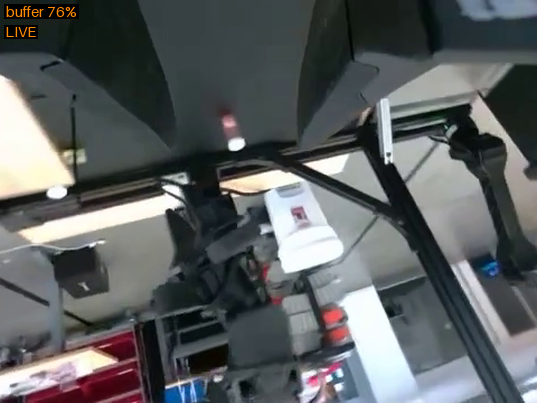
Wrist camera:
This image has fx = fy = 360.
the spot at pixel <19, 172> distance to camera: 1.3 ft
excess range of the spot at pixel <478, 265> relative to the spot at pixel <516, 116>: 9.1 ft
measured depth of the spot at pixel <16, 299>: 9.9 ft
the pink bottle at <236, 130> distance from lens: 2.0 ft
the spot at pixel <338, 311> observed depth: 8.6 ft
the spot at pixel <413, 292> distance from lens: 16.9 ft
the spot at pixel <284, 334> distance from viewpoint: 1.2 ft
